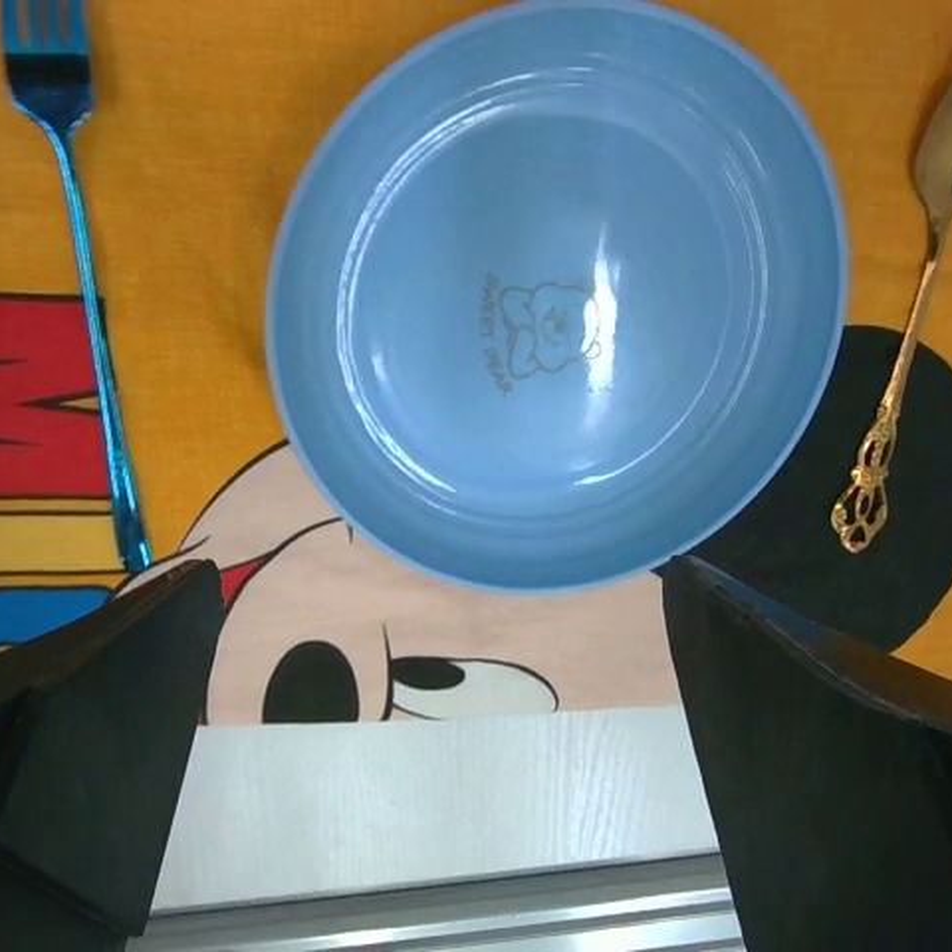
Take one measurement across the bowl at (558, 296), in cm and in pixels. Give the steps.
Real span: about 19.5 cm
Opposite edges: (268, 296), (843, 296)
Apparent span = 843 - 268 = 575 px
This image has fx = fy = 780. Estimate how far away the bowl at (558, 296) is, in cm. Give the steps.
Distance = focal length * real span / apparent span = 780 * 19.5 / 575 = 26.5 cm
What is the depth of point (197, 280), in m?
0.261
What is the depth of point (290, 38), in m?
0.238
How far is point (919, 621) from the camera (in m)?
0.357
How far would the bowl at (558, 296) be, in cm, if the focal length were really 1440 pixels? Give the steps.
Distance = focal length * real span / apparent span = 1440 * 19.5 / 575 = 48.8 cm
